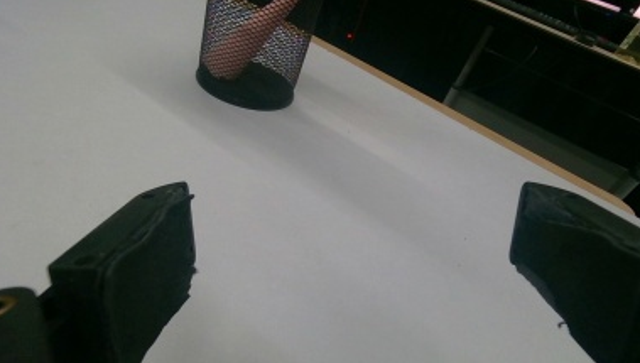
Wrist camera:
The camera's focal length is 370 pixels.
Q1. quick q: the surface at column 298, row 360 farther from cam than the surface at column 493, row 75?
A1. No

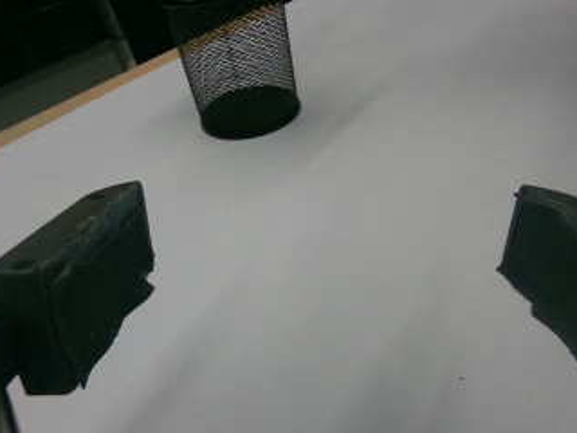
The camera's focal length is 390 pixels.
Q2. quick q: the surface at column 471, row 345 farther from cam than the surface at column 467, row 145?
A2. No

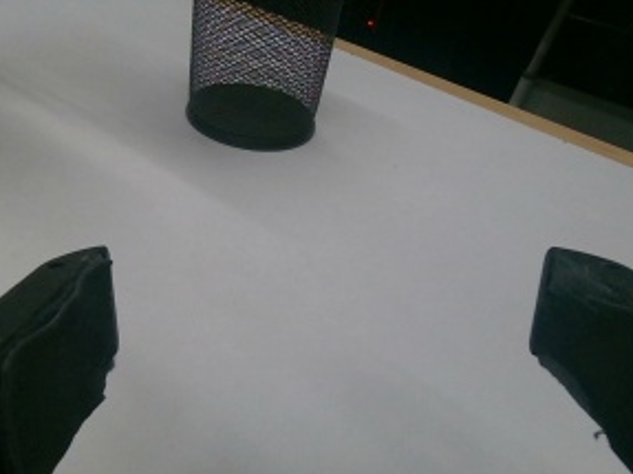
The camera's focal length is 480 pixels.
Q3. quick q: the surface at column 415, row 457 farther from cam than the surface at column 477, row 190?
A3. No

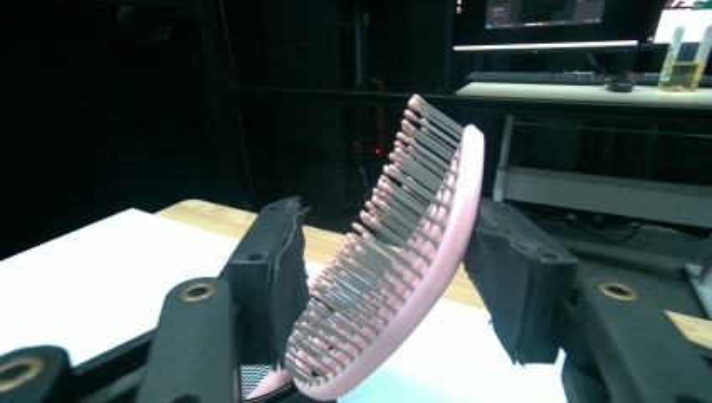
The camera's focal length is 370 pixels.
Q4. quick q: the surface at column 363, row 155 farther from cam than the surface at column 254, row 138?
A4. Yes

